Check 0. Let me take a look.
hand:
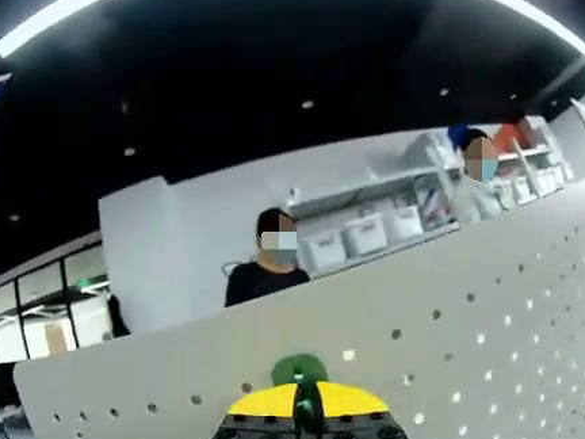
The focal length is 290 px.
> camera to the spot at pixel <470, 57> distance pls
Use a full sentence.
From the viewpoint of this photo, the spot at pixel <470, 57> is 87.1 in away.
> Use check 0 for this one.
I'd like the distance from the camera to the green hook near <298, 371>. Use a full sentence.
In camera coordinates, the green hook near <298, 371> has a depth of 4.6 in.
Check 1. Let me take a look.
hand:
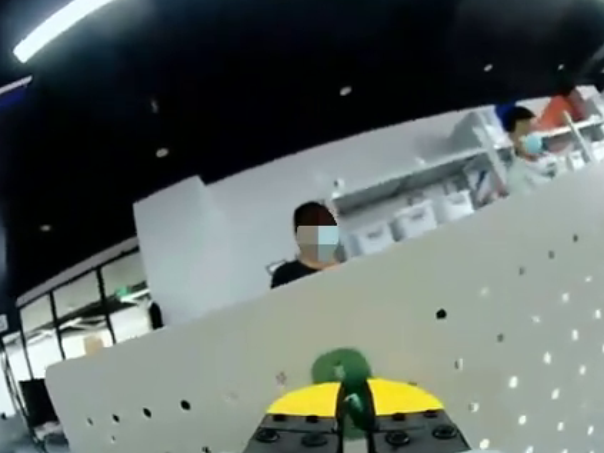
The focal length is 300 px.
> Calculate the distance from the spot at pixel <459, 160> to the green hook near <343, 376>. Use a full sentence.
The spot at pixel <459, 160> and the green hook near <343, 376> are 104.1 in apart.
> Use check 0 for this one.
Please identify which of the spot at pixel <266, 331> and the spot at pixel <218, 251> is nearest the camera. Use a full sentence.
Between the spot at pixel <218, 251> and the spot at pixel <266, 331>, the nearer to the camera turns out to be the spot at pixel <266, 331>.
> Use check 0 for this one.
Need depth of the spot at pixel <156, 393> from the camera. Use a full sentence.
The spot at pixel <156, 393> appears at a camera distance of 4.3 in.
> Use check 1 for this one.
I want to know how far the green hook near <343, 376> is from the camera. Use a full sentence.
The range from the camera to the green hook near <343, 376> is 4.6 in.
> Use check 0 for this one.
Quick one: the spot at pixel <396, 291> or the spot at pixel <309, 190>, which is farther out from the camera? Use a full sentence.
Of the spot at pixel <309, 190> and the spot at pixel <396, 291>, the camera is farther from the spot at pixel <309, 190>.
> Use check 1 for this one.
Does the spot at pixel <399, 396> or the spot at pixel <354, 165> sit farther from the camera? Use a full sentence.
Of the spot at pixel <399, 396> and the spot at pixel <354, 165>, the more distant from the viewpoint is the spot at pixel <354, 165>.
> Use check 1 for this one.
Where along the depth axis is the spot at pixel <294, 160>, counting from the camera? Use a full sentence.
The estimated depth of the spot at pixel <294, 160> from the camera is 113.3 in.
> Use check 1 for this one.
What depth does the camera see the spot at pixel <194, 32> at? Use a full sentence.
The spot at pixel <194, 32> appears at a camera distance of 58.4 in.
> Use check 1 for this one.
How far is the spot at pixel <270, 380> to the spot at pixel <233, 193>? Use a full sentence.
As the crow flies, the spot at pixel <270, 380> to the spot at pixel <233, 193> is 109.7 in.
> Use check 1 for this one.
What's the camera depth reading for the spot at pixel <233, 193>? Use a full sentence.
Measured from the camera, the spot at pixel <233, 193> is 110.5 in away.
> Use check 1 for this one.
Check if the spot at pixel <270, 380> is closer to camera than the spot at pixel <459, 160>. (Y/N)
Y
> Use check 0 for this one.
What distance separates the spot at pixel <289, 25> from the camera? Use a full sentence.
The spot at pixel <289, 25> lies at roughly 64.9 in from the camera.
